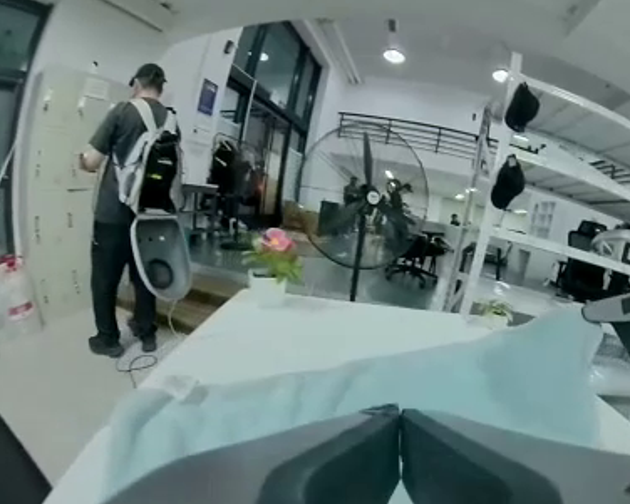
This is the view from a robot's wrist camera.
### Is the spot at (258, 340) further back in the scene than the spot at (196, 173)? Answer in JSON.
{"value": false}

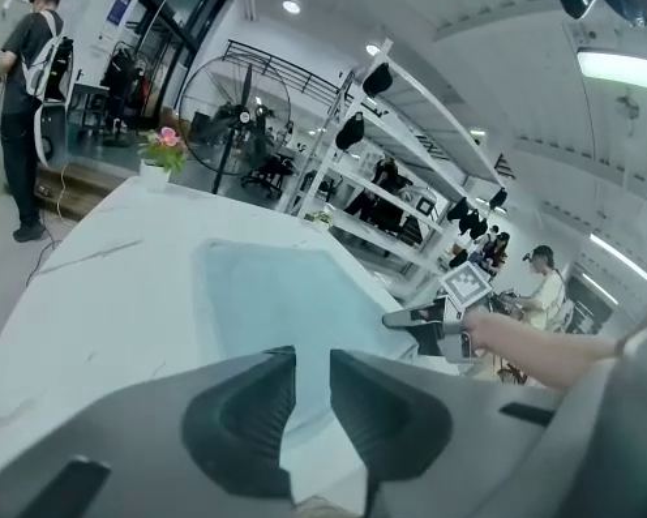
### Is the spot at (264, 146) further back in the scene than the spot at (316, 99)? Answer in JSON.
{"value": false}

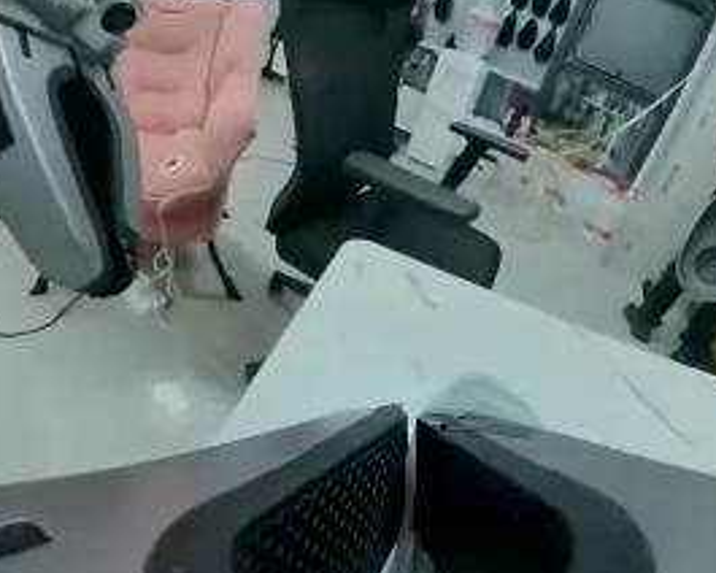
### Is the spot at (690, 206) further back in the scene than the spot at (422, 266)? Answer in JSON.
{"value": true}

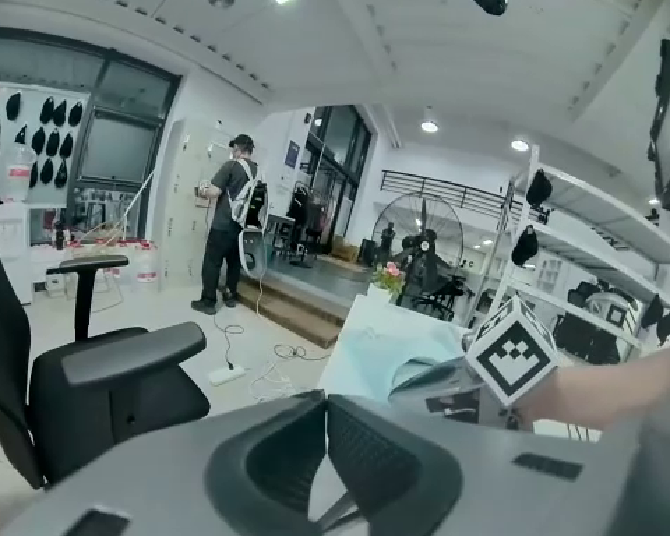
### Is the spot at (204, 268) further back in the scene than the spot at (173, 337)? Answer in JSON.
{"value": true}

